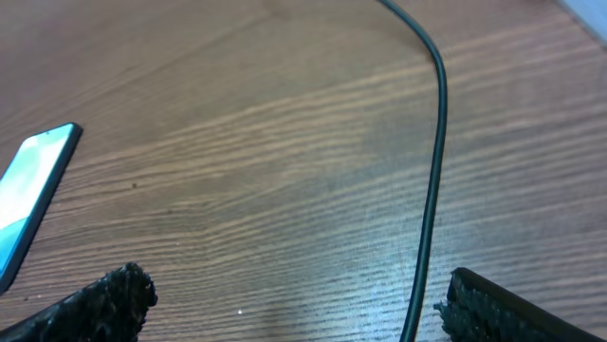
how far left or right do the fingers have to go to be in line with the phone
In m, please. No need to be exact. Relative to the jaws, the side-to-side position of the phone is 0.25 m to the left.
Along the gripper's pointing direction, how far is the fingertip plane from the phone? In m, please. No need to be exact. Along the tool axis, the phone sits beyond the tool tip by 0.18 m.
